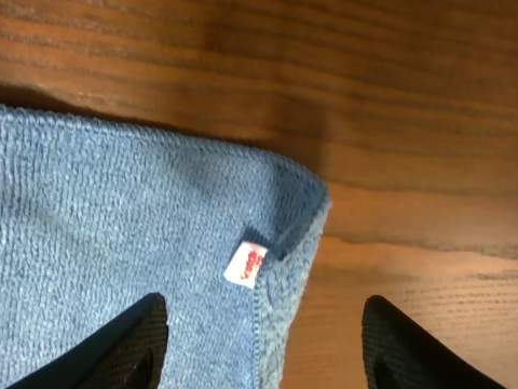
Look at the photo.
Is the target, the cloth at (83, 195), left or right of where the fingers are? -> Looks like left.
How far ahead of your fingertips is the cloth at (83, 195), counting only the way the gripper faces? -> I'd say 3.8 centimetres.
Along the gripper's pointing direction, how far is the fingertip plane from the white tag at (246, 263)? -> About 4.8 centimetres.
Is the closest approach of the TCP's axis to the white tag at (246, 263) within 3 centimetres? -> yes
